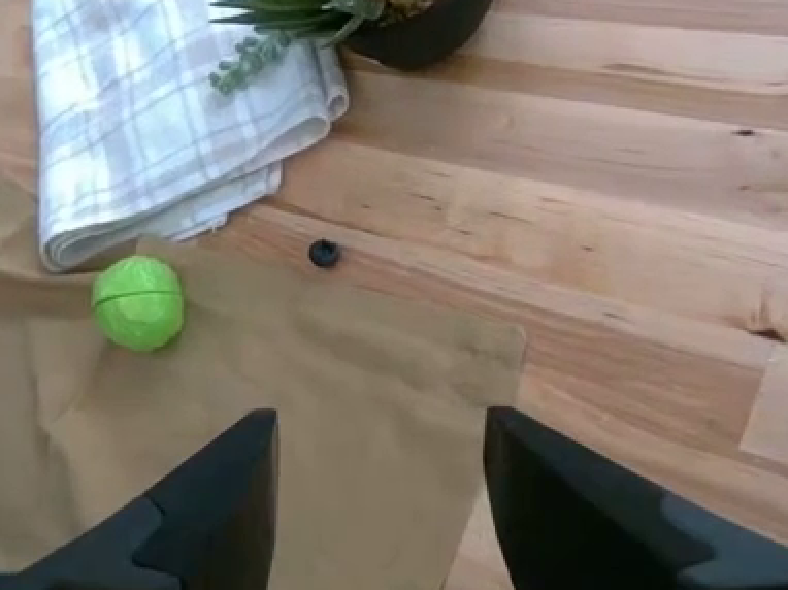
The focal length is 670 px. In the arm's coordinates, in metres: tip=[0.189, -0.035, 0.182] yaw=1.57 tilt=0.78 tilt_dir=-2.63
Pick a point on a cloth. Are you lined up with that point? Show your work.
Cloth: pixel (163, 151)
Going straight down, the gripper lands at: (558, 488)
Error right in the image ≈ -0.199 m
Error up in the image ≈ 0.195 m
Image right, in the arm's axes = (cos(yaw), sin(yaw)) = (cos(1.57), sin(1.57)) = (0.001, 1.000)
Image up, in the arm's axes = (-sin(yaw), cos(yaw)) = (-1.000, 0.001)
Move = error right × image right + error up × image up = -0.199 × (0.001, 1.000) + 0.195 × (-1.000, 0.001) = (-0.195, -0.199) m
Target = tip + move = (0.189, -0.035) + (-0.195, -0.199) = (-0.006, -0.234) m
Length of the move = √((-0.195)² + (-0.199)²) = 0.279 m
Lined up (within 0.02 m)? 0.279 ≥ 0.02, so no
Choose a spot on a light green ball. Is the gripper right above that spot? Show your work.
Light green ball: pixel (137, 287)
Going straight down, the gripper lands at: (558, 488)
Error right in the image ≈ -0.198 m
Error up in the image ≈ 0.106 m
Image right, in the arm's axes = (cos(yaw), sin(yaw)) = (cos(1.57), sin(1.57)) = (0.001, 1.000)
Image up, in the arm's axes = (-sin(yaw), cos(yaw)) = (-1.000, 0.001)
Move = error right × image right + error up × image up = -0.198 × (0.001, 1.000) + 0.106 × (-1.000, 0.001) = (-0.106, -0.198) m
Target = tip + move = (0.189, -0.035) + (-0.106, -0.198) = (0.083, -0.233) m
Length of the move = √((-0.106)² + (-0.198)²) = 0.225 m
Lined up (within 0.02 m)? 0.225 ≥ 0.02, so no
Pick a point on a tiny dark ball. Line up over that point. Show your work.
Tiny dark ball: pixel (324, 250)
Going straight down, the gripper lands at: (558, 488)
Error right in the image ≈ -0.105 m
Error up in the image ≈ 0.124 m
Image right, in the arm's axes = (cos(yaw), sin(yaw)) = (cos(1.57), sin(1.57)) = (0.001, 1.000)
Image up, in the arm's axes = (-sin(yaw), cos(yaw)) = (-1.000, 0.001)
Move = error right × image right + error up × image up = -0.105 × (0.001, 1.000) + 0.124 × (-1.000, 0.001) = (-0.124, -0.105) m
Target = tip + move = (0.189, -0.035) + (-0.124, -0.105) = (0.065, -0.140) m
Length of the move = √((-0.124)² + (-0.105)²) = 0.162 m
Lined up already (within 0.02 m)? 0.162 ≥ 0.02, so no
